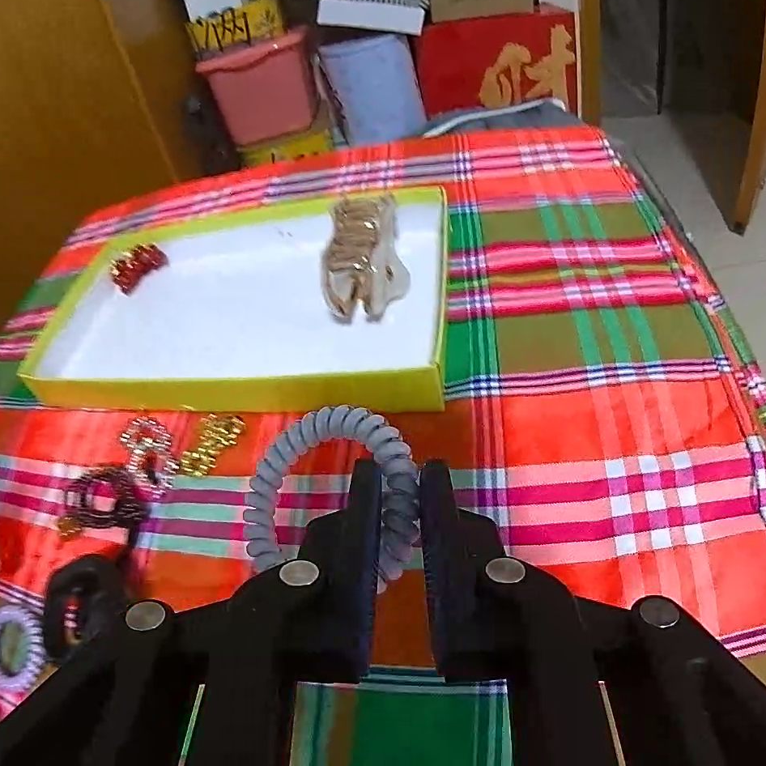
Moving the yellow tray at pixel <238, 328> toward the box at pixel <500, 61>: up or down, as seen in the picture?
up
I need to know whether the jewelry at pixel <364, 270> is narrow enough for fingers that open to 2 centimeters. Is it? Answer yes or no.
no
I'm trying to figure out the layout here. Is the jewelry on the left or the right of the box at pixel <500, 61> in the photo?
left
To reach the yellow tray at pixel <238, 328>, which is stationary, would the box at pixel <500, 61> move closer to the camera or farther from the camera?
closer
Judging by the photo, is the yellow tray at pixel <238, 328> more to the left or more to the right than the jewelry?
left
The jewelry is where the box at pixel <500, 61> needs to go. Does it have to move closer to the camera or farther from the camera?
closer
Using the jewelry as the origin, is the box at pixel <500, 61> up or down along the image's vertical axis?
up
